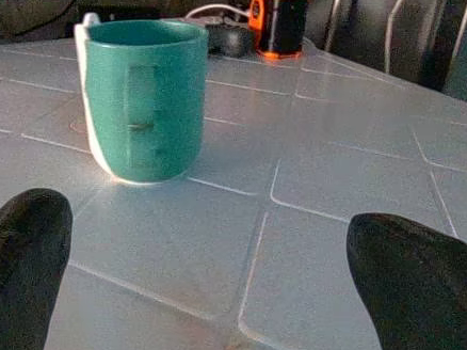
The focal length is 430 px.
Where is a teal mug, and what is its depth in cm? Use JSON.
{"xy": [142, 66], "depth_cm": 24.1}
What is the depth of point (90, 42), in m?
0.245
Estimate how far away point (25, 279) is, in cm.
7.4
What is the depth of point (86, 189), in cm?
29.1
